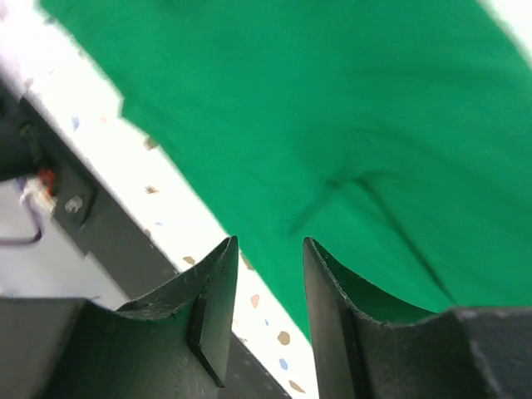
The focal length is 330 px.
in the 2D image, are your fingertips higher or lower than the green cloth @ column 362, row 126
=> In the 2D image, the fingertips appear lower than the green cloth @ column 362, row 126.
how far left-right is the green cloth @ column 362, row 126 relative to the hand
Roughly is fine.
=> Approximately 5 centimetres right.
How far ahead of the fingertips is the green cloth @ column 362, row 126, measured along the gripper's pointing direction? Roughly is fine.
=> 7 centimetres forward.
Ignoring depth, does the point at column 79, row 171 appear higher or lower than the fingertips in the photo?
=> In the photo, the point at column 79, row 171 appears higher than the fingertips.
